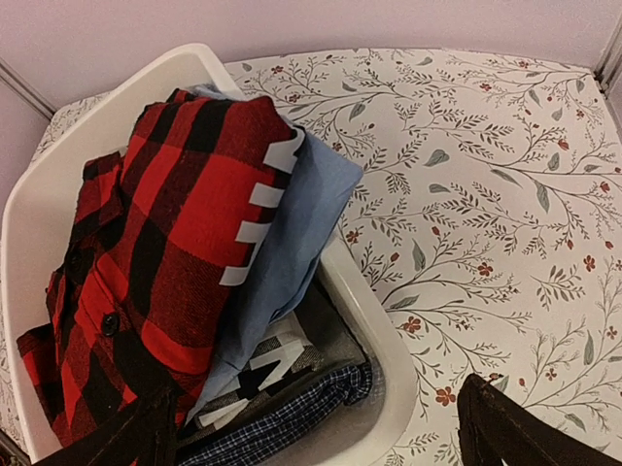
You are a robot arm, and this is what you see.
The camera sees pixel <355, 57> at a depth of 0.432 m.
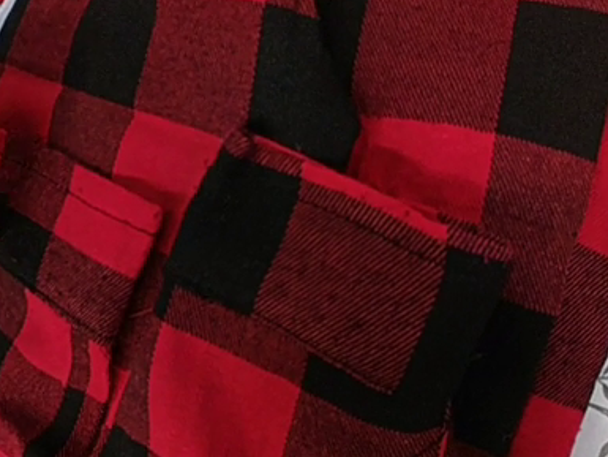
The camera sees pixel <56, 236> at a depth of 0.150 m.
